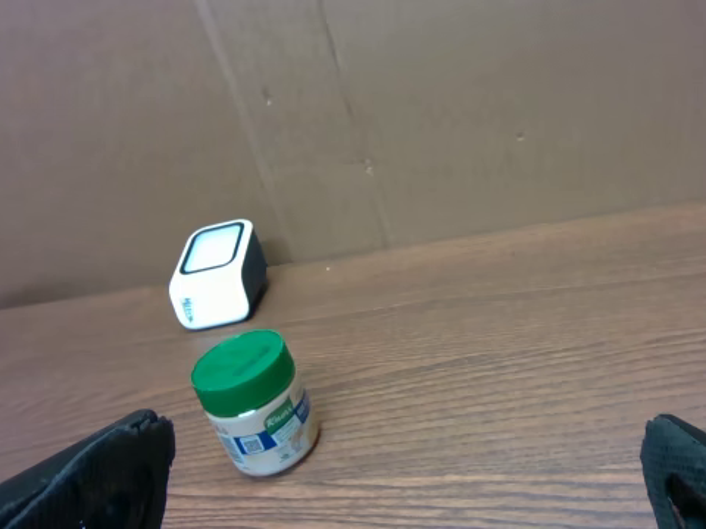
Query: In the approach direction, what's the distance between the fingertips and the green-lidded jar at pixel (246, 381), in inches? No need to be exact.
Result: 7
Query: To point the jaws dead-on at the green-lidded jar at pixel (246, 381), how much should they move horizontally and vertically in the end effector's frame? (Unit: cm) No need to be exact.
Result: left: 11, then down: 12
